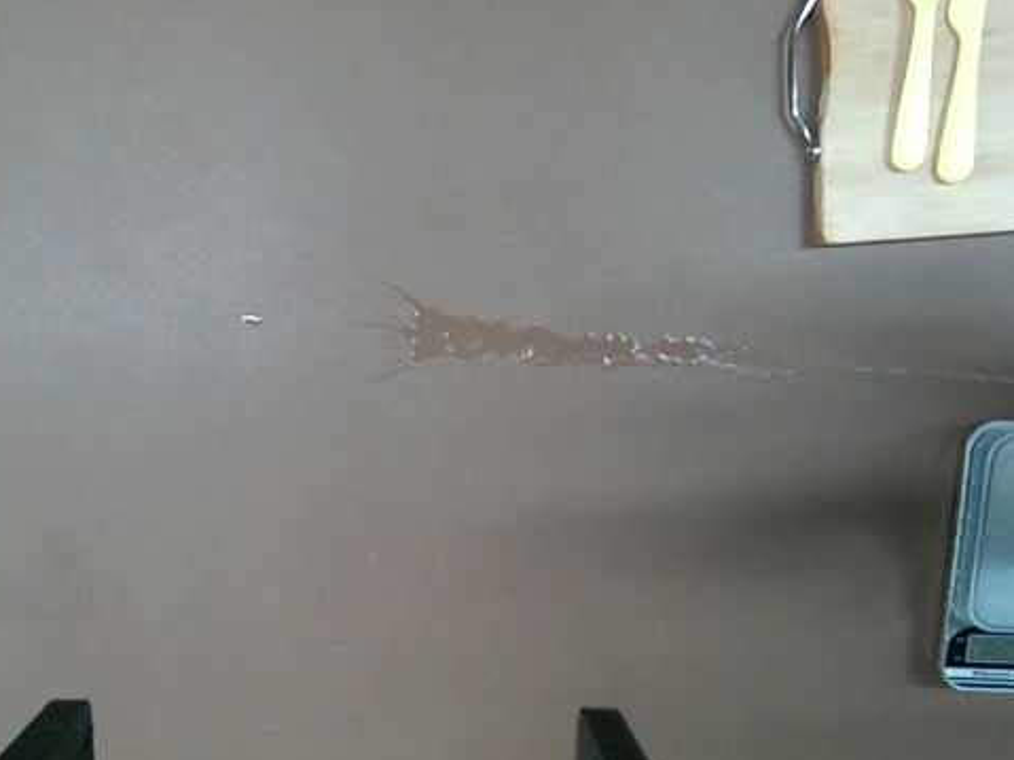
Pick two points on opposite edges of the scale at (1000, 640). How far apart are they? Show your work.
Physical size ≈ 20.4 cm
Edges: (999, 422), (999, 691)
Apparent size = 691 − 422 = 269 px
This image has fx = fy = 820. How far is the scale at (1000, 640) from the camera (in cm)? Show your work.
Distance = focal length × physical size / apparent size = 820 × 20.4 / 269 = 62.2 cm
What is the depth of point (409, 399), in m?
0.61
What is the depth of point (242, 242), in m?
0.60
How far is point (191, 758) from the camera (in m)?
0.67
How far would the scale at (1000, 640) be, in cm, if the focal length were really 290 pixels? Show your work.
Distance = focal length × physical size / apparent size = 290 × 20.4 / 269 = 22.0 cm
